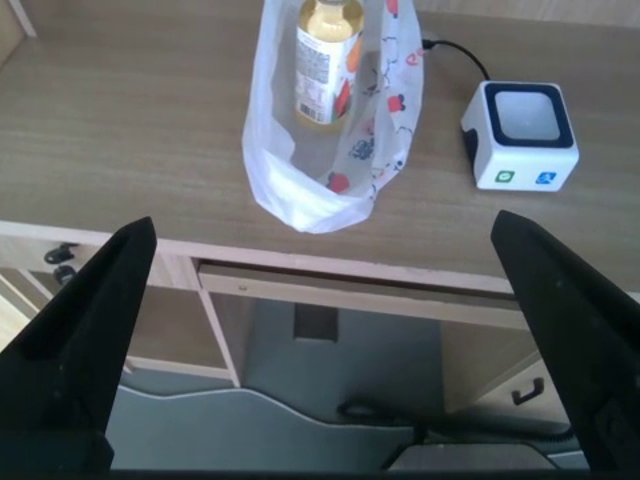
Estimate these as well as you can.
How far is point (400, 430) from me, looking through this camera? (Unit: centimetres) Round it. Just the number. 105
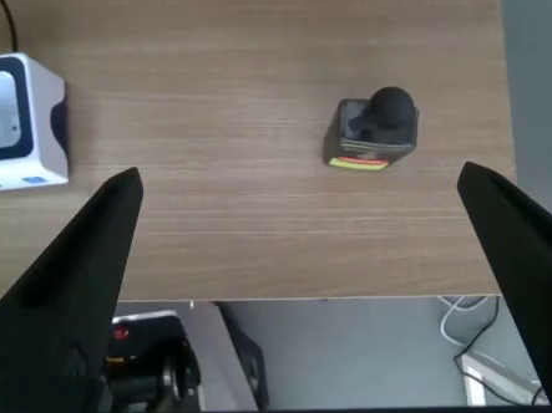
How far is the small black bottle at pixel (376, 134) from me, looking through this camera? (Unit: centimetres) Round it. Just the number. 31
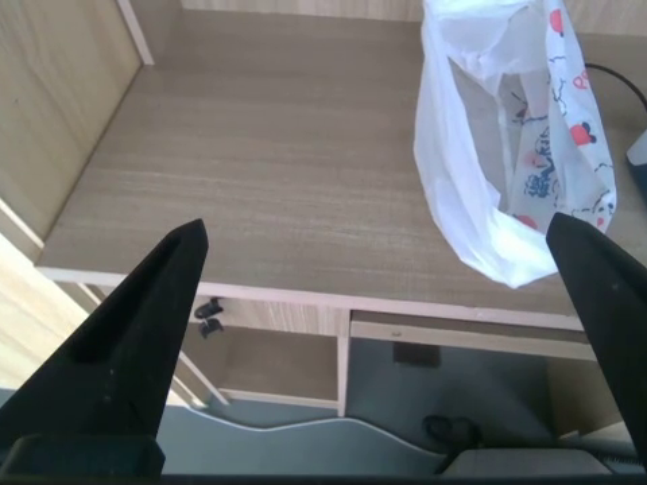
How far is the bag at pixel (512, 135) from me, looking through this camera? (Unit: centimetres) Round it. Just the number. 54
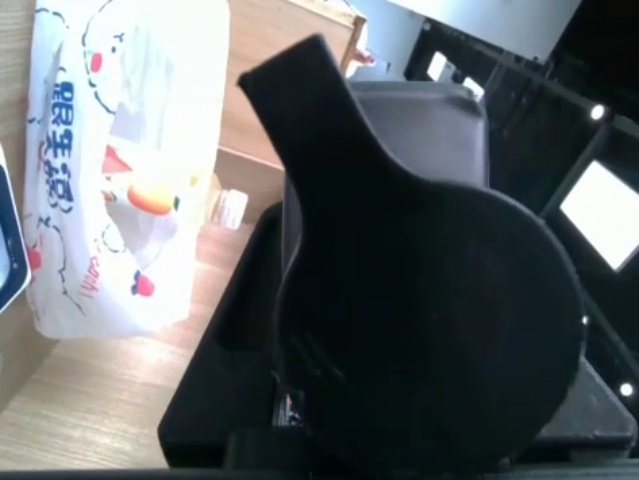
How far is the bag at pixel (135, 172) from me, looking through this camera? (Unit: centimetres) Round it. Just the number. 41
